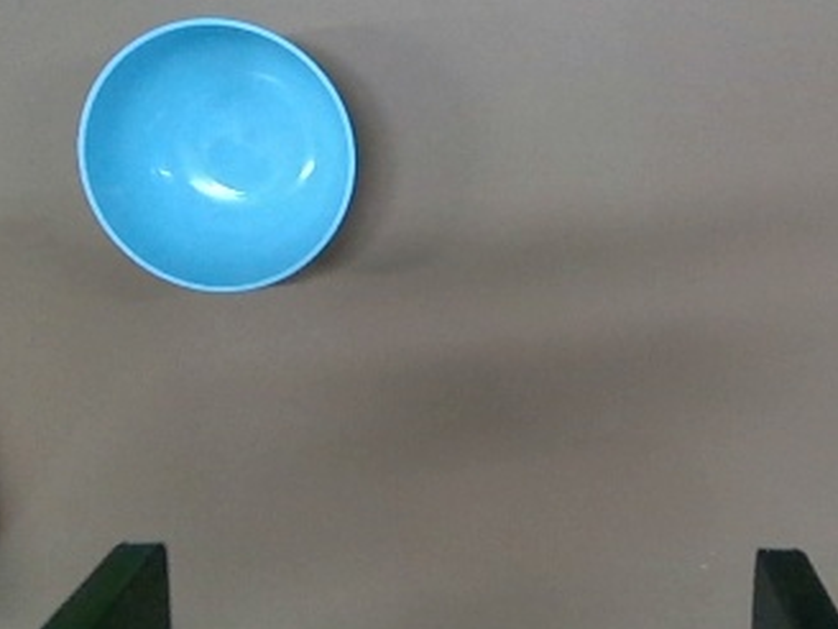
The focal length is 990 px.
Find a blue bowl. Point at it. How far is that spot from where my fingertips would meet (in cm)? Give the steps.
Where the fingertips would meet: pixel (467, 569), depth ≈ 16.4 cm
Blue bowl: pixel (218, 144), depth ≈ 51.8 cm
Ahead = object depth - fingertip depth = 51.8 - 16.4 = 35.4 cm
Right of the fingertips ≈ -15.2 cm
Down from the fingertips ≈ -8.9 cm
Straight-line distance = √(ahead² + right² + down²) = √(35.4² + (-15.2)² + (-8.9)²) = 39.5 cm
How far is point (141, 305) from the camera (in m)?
0.550
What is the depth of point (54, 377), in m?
0.557
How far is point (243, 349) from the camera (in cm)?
55.4
